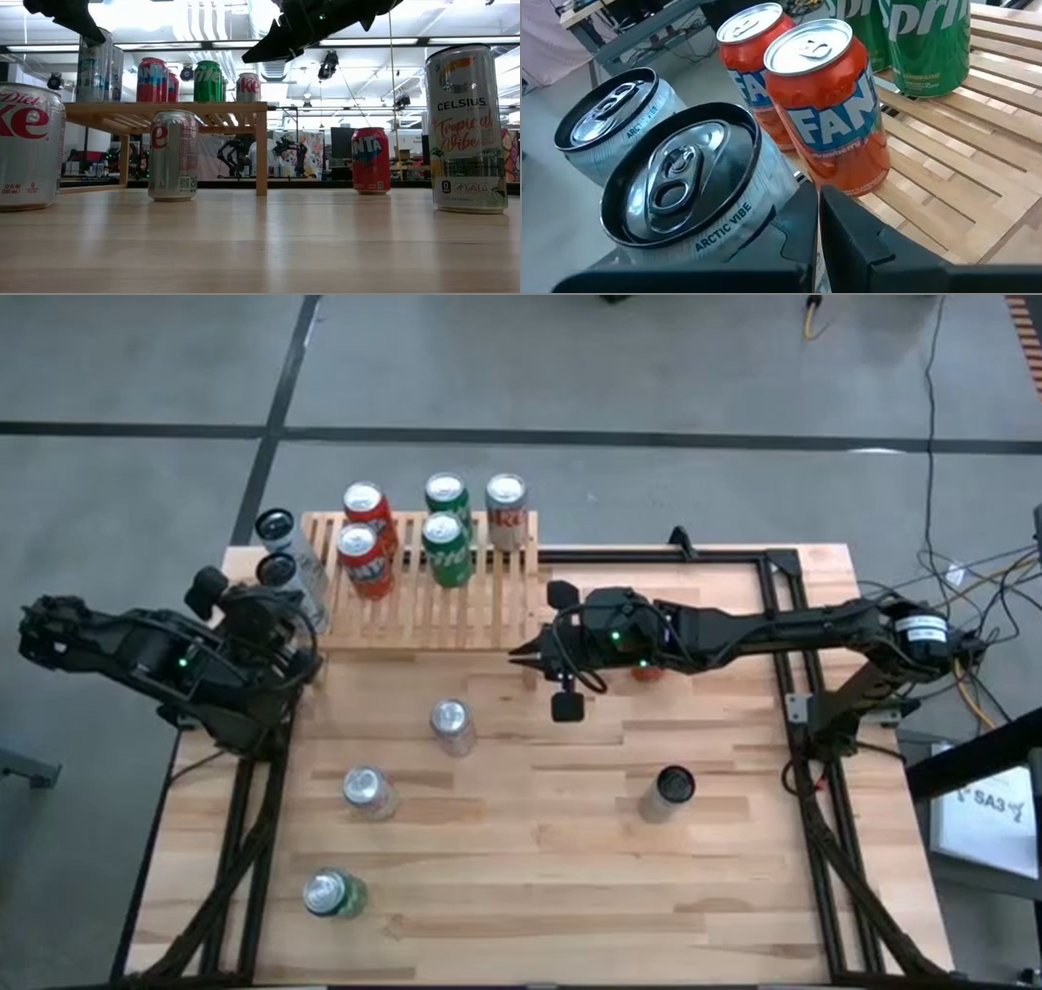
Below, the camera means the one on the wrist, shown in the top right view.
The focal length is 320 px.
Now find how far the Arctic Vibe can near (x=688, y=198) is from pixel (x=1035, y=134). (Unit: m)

0.253 meters

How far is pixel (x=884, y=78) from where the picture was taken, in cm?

32.7 centimeters

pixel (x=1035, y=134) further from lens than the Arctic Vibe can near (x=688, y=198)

yes

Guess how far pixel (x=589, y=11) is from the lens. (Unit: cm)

221.7 centimeters

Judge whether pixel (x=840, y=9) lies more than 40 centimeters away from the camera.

no

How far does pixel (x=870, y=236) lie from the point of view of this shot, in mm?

68 millimeters

